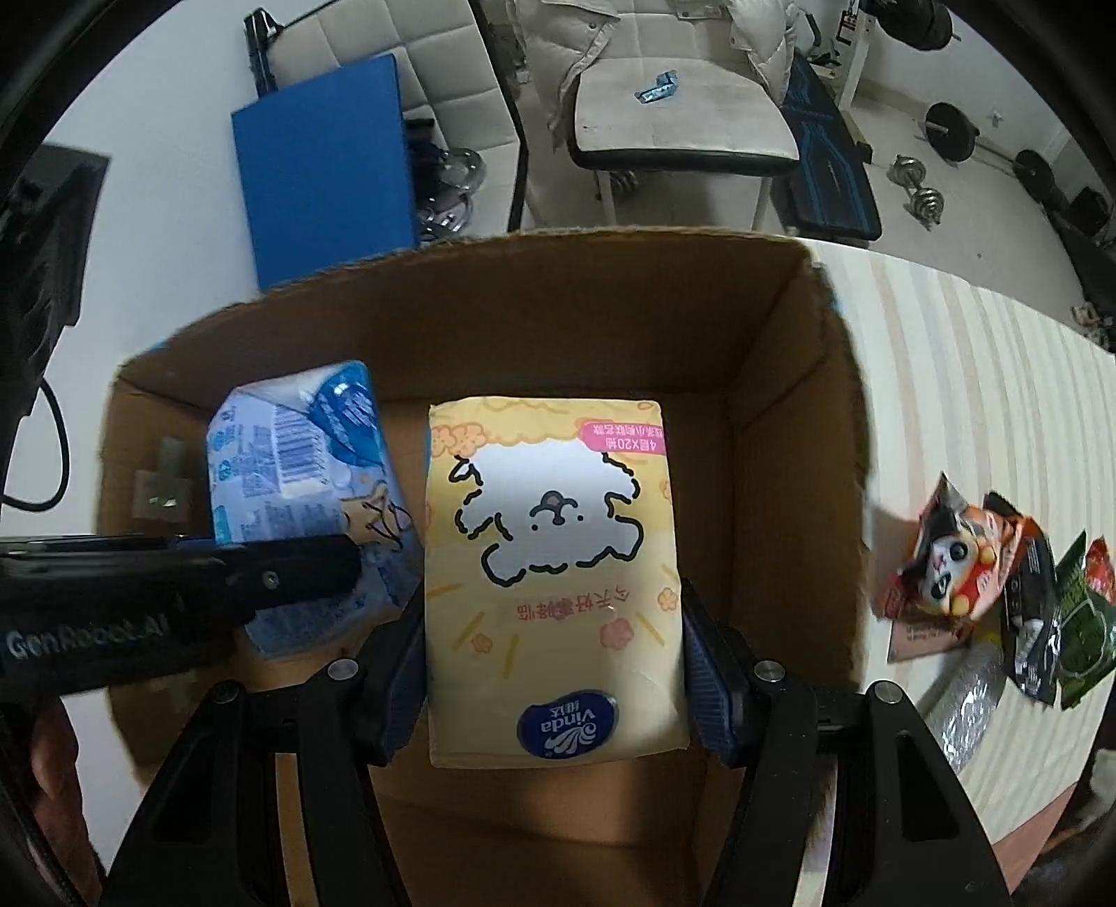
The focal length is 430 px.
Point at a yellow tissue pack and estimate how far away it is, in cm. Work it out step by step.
Pixel: (550, 558)
Edge pixels: (425, 585), (679, 576)
Size in the image = sqrt((679 - 425)**2 + (585 - 576)**2) = 254 px
Physical size ~ 5.6 cm
Depth = focal length * physical size / size in the image = 430 * 5.6 / 254 = 9.5 cm
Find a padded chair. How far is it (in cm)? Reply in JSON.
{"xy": [684, 118], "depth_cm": 56.0}
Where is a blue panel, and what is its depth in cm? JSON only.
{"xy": [321, 182], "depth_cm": 47.2}
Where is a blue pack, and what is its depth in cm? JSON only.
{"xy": [300, 460], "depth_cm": 11.9}
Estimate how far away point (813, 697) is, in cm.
6.0
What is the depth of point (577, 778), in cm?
17.1
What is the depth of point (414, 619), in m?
0.087
